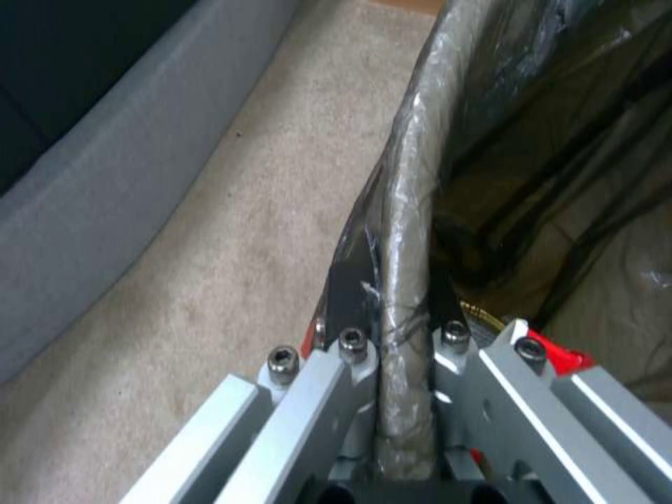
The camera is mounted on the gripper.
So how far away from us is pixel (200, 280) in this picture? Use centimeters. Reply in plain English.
The photo places pixel (200, 280) at a depth of 59.0 cm.

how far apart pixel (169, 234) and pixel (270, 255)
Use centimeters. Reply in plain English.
The actual distance between pixel (169, 234) and pixel (270, 255) is close to 20.5 cm.

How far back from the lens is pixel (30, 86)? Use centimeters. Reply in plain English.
Pixel (30, 86) sits 41.0 cm from the camera.

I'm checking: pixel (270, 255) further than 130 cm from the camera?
No.

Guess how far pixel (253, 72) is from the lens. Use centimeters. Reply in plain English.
In this image, the depth of pixel (253, 72) is roughly 75.3 cm.

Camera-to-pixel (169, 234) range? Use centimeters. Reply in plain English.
From the look of it, pixel (169, 234) is 63.8 cm from the camera.

